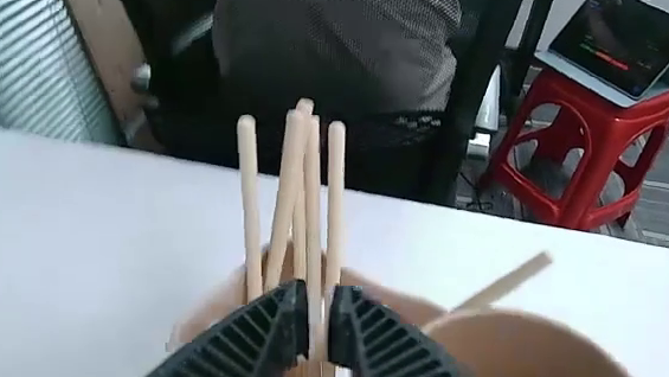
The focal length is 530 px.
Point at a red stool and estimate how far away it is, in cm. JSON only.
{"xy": [591, 123], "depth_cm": 123.1}
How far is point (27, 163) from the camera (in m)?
0.459
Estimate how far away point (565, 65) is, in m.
1.259
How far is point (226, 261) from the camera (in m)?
0.401
